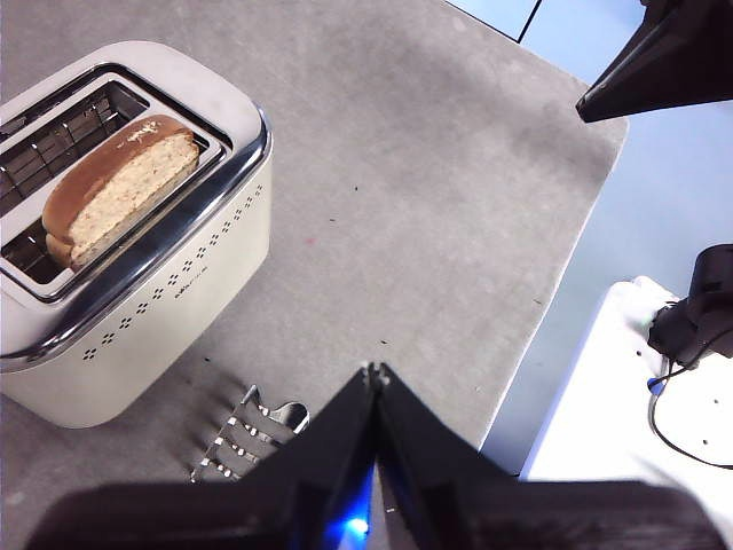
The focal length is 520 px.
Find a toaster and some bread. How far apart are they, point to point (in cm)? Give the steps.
Toaster: at (93, 332), depth ≈ 30.9 cm
Bread: at (118, 182), depth ≈ 29.3 cm
Difference in the image plane ≈ 8.9 cm
Depth difference = 30.9 − 29.3 = 1.6 cm
Straight-line distance = √(difference in the image plane² + depth difference²) = √(8.9² + 1.6²) = 9.0 cm
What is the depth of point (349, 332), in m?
0.516
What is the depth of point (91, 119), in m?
0.385
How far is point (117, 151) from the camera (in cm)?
29.0
